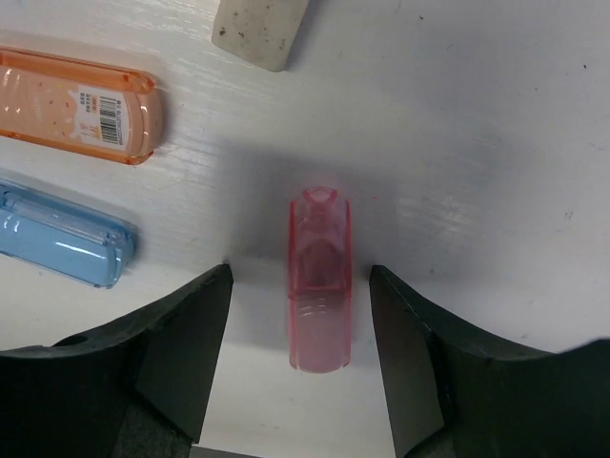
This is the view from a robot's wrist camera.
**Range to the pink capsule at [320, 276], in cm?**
13.3 cm

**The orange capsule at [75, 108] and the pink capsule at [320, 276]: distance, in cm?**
9.1 cm

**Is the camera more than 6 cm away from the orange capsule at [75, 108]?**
Yes

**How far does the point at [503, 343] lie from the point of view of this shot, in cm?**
7.5 cm

